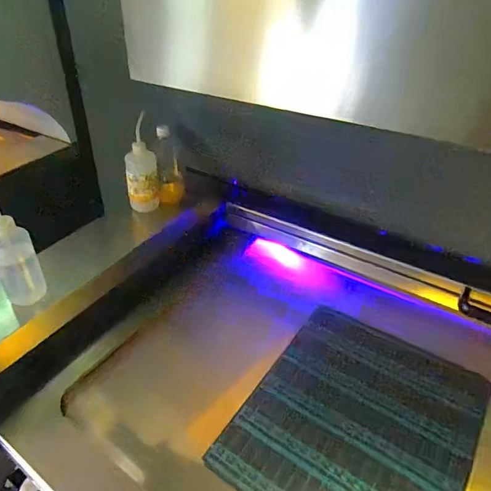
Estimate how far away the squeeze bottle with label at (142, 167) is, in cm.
101.0
